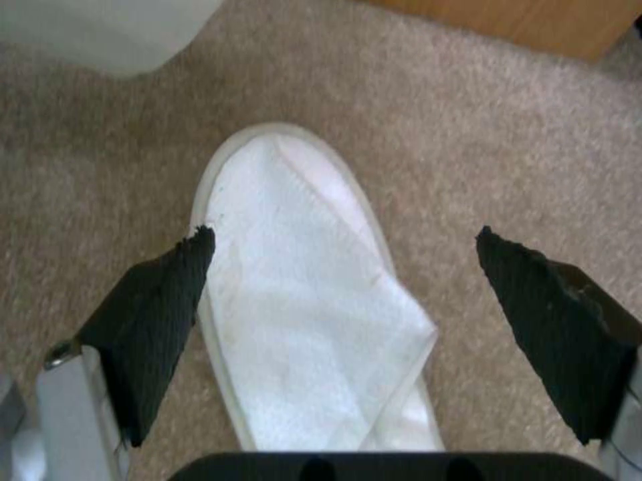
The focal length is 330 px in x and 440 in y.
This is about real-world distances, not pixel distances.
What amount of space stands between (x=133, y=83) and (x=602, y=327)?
0.26 meters

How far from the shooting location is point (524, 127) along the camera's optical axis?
0.969 feet

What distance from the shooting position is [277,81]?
0.25 m

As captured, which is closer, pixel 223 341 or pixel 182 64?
pixel 223 341

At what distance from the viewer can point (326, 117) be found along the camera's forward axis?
25.0 cm

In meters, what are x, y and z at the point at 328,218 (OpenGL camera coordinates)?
(0.004, 0.008, -0.163)

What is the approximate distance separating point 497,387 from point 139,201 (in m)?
0.24

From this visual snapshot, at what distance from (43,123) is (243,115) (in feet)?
0.39

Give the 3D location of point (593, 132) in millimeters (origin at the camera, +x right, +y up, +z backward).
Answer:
(263, 79, -314)

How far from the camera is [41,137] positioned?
0.646 feet

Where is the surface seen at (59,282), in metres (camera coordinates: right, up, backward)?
(-0.140, -0.016, -0.176)

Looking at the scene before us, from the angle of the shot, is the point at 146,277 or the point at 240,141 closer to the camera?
the point at 146,277

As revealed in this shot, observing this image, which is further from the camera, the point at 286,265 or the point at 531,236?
the point at 531,236

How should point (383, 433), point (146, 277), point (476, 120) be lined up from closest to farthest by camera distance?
point (146, 277) → point (383, 433) → point (476, 120)

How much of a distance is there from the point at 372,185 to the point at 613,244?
214 mm

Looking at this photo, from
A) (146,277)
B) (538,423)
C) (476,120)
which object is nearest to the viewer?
(146,277)

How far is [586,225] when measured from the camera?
0.900ft

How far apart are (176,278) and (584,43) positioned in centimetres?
41.6

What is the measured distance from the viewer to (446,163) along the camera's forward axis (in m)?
0.26

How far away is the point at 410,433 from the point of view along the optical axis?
0.556 ft

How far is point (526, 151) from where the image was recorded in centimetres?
28.6

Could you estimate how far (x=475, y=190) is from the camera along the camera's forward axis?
260 mm

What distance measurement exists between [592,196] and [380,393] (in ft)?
0.87
